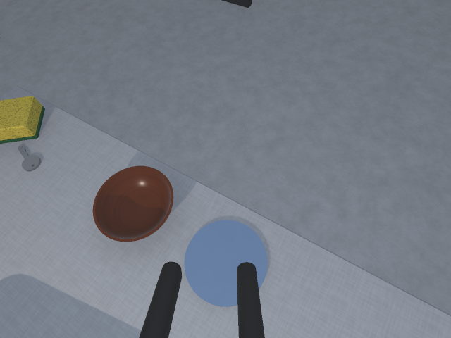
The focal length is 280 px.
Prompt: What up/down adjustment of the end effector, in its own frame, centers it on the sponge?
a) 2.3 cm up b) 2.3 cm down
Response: a)

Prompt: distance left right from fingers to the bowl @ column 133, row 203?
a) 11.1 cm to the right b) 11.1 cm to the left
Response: b)

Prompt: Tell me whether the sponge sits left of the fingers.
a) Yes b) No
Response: a)

